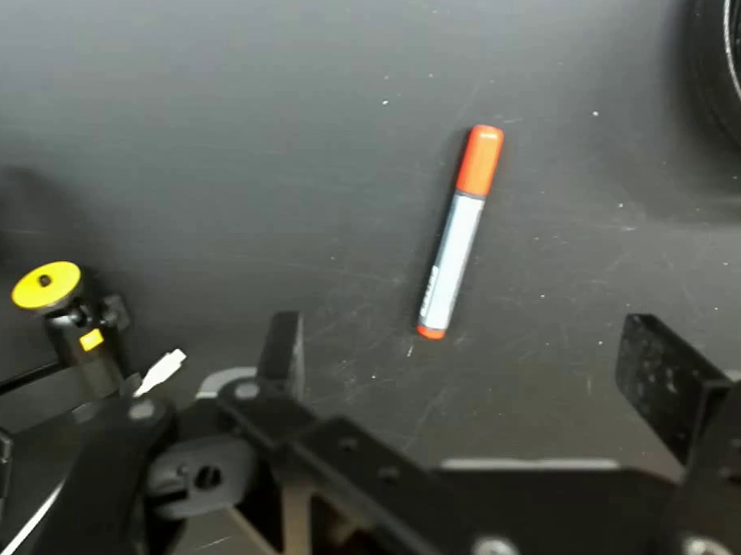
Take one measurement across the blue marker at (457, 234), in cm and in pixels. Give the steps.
Actual span ≈ 13.2 cm
Edges: (428, 338), (489, 126)
Span in pixels = sqrt((489 - 428)^2 + (338 - 126)^2) = 221 px
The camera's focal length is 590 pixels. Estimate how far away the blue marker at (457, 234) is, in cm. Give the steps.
Depth = focal length * actual span / span in pixels = 590 * 13.2 / 221 = 35.2 cm
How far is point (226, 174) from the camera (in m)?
0.337
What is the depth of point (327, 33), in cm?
31.4
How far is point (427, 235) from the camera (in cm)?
35.9
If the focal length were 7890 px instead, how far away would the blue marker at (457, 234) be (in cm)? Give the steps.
Depth = focal length * actual span / span in pixels = 7890 * 13.2 / 221 = 471.3 cm
